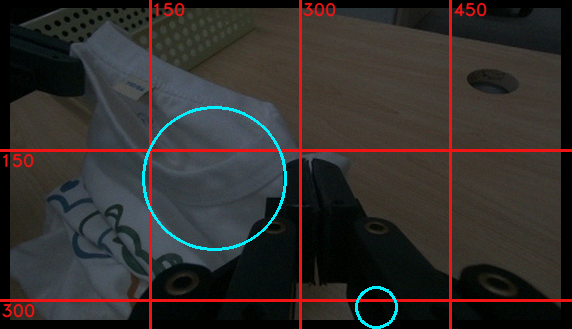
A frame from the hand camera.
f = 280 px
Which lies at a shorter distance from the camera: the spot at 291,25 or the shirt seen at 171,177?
The shirt seen at 171,177.
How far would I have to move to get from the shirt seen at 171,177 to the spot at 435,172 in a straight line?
216 millimetres.
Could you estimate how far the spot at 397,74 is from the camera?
347 millimetres.
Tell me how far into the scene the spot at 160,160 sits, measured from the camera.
150 millimetres.
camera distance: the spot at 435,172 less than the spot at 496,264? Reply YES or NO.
NO.
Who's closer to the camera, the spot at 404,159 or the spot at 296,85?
The spot at 404,159.
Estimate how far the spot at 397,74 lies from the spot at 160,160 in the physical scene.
304 millimetres.
